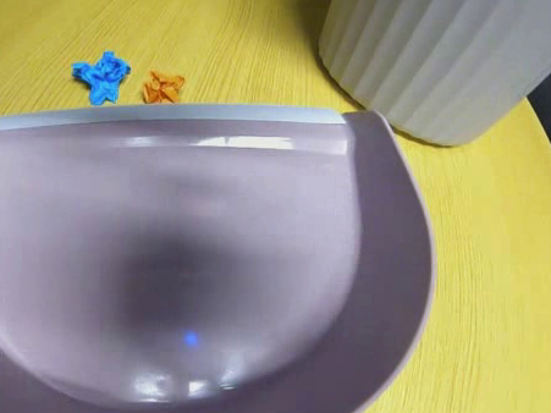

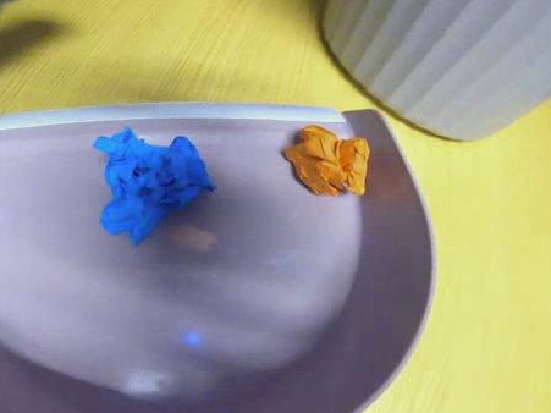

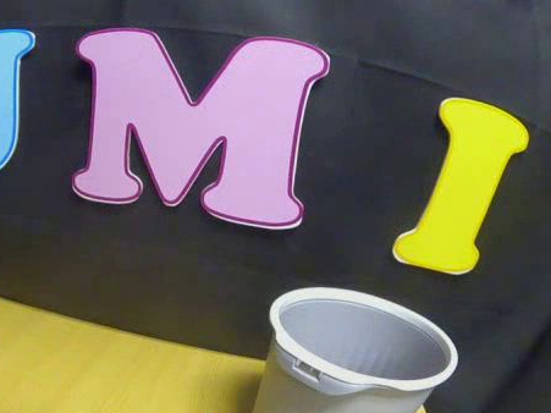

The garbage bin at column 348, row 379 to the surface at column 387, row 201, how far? Approximately 31.1 centimeters.
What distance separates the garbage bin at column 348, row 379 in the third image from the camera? That's 30.8 centimeters.
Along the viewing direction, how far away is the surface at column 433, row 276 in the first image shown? The surface at column 433, row 276 in the first image shown sits about 13.4 centimeters away.
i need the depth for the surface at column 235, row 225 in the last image Depth: 55.7 centimeters.
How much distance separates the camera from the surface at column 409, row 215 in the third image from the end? Somewhere near 15.7 centimeters.
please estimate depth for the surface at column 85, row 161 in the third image 51.3 centimeters.
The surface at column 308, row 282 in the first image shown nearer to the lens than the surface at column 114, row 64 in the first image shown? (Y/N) Y
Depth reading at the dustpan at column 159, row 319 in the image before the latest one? Close to 14.3 centimeters.
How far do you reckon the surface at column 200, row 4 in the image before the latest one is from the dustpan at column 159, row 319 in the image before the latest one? Estimated: 30.2 centimeters.
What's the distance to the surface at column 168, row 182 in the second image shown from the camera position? 16.1 centimeters, roughly.
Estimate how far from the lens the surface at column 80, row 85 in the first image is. Its depth is about 27.2 centimeters.
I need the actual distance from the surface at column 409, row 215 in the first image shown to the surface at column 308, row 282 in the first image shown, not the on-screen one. I'd say 5.4 centimeters.
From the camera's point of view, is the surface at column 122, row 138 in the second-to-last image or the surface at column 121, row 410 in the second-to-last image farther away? the surface at column 122, row 138 in the second-to-last image
